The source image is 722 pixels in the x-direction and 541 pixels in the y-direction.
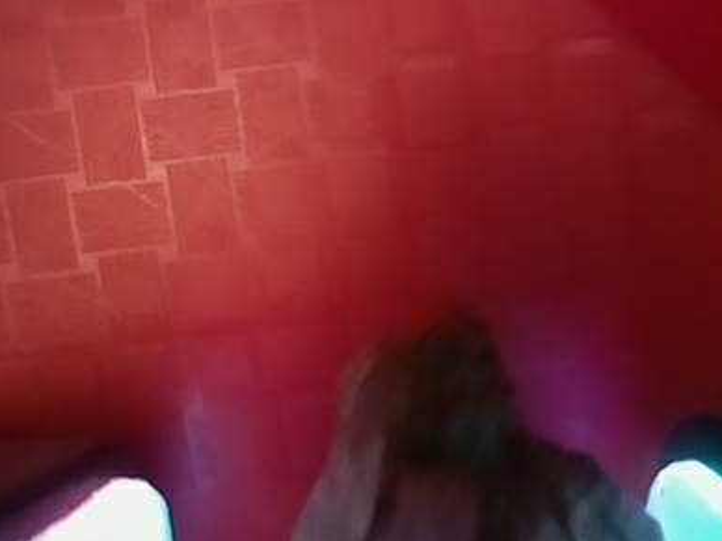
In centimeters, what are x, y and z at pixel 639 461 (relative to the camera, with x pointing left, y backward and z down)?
(-3.2, -6.9, 2.2)

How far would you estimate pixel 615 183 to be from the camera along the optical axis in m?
0.067

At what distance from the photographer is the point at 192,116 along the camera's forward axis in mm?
64

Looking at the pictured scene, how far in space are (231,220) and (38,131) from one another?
2.2 centimetres

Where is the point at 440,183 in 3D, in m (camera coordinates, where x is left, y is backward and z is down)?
(-0.009, -0.066, -0.009)

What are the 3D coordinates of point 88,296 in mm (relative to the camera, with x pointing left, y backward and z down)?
(29, -66, 3)

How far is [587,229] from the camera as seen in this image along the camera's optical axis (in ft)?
0.220

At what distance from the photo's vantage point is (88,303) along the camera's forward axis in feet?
0.218

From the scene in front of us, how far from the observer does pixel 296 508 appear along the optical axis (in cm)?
6.9

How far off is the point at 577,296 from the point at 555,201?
11 mm

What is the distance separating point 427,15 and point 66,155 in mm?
41

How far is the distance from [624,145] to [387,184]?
0.027 metres

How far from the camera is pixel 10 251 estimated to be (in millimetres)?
65

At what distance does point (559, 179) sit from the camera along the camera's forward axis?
6.6 centimetres

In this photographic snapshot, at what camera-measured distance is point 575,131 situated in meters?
0.066

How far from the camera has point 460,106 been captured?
6.5cm
